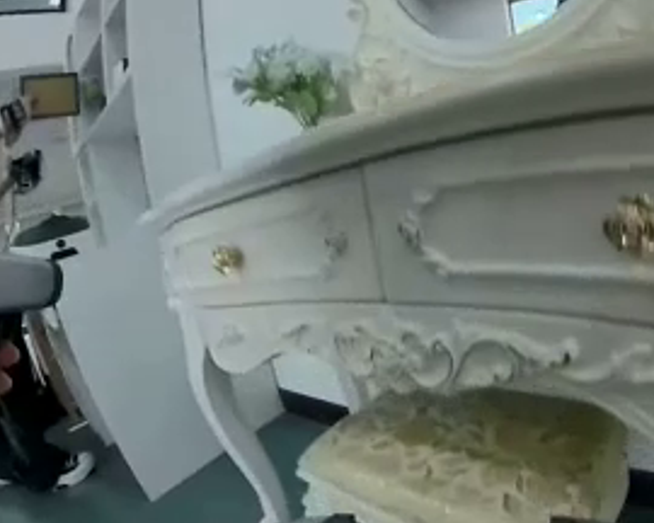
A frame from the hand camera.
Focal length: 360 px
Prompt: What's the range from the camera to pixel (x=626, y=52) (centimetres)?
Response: 12.6 centimetres

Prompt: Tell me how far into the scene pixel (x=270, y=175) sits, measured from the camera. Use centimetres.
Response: 36.6 centimetres

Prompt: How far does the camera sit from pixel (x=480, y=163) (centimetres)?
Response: 21.5 centimetres

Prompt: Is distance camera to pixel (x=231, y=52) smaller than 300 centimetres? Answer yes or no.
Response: yes

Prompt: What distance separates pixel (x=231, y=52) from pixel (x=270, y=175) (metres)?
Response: 0.918 metres

